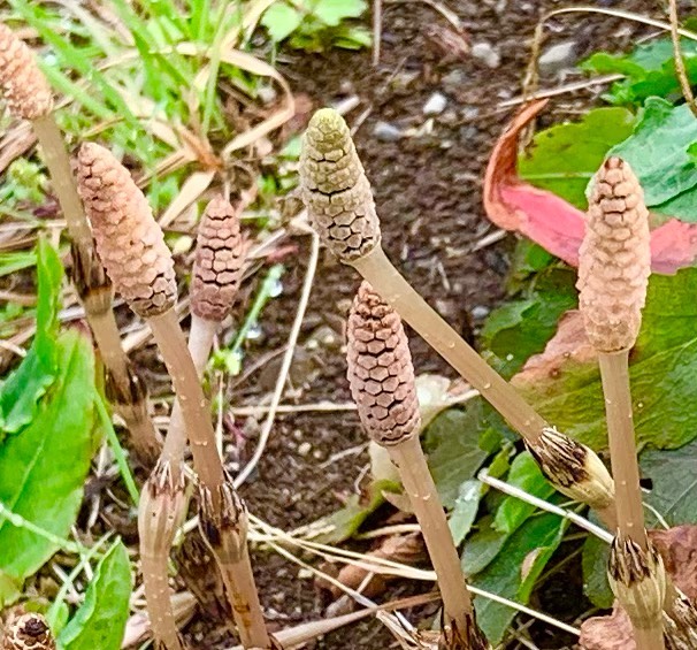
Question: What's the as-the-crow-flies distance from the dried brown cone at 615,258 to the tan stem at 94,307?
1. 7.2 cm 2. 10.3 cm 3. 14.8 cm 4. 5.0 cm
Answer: 3. 14.8 cm

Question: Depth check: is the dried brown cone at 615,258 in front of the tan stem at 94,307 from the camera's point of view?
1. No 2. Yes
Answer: 2. Yes

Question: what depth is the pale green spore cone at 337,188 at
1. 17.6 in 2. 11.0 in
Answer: 2. 11.0 in

